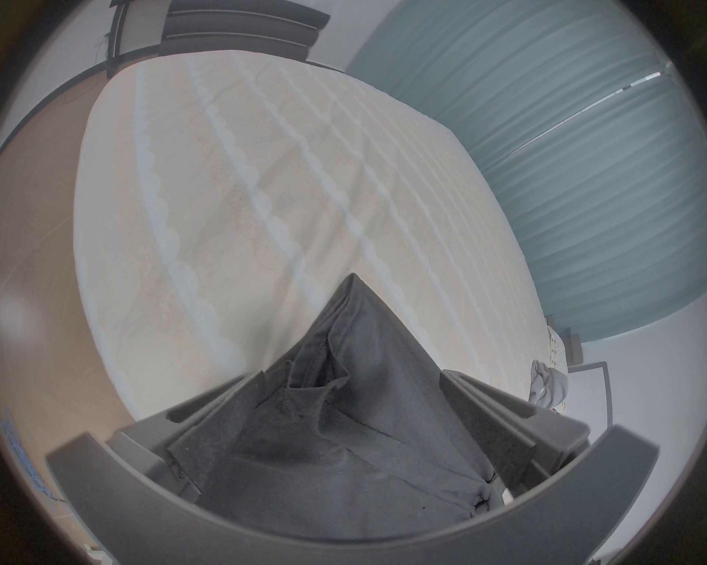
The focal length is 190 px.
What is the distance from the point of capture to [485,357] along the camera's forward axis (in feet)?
0.898

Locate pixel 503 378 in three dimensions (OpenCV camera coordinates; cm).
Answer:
(30.7, 19.6, 30.1)

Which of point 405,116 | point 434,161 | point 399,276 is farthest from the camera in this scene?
point 405,116

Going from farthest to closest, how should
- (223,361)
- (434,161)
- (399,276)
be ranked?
(434,161)
(399,276)
(223,361)

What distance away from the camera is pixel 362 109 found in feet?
1.006

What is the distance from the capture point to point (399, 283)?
20.5cm

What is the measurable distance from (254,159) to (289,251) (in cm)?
9.9

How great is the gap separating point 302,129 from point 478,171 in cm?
110.2

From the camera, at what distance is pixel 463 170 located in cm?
60.2

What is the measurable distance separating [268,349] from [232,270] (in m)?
0.059

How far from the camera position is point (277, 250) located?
0.142m

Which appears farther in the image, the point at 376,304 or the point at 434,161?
the point at 434,161

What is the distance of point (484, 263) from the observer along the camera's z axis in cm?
37.8

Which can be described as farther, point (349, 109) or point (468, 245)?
point (468, 245)

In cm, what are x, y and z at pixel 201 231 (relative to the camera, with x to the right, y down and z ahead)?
(-10.6, -3.6, 11.1)

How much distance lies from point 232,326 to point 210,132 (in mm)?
186

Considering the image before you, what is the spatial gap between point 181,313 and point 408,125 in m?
0.619

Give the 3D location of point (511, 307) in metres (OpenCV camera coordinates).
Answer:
(0.441, 0.068, 0.434)

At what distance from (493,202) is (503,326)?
0.734 m

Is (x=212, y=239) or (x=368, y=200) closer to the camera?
(x=212, y=239)

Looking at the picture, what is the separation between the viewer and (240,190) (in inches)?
5.28

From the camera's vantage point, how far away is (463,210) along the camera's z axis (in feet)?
1.319

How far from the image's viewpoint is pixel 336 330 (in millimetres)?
146
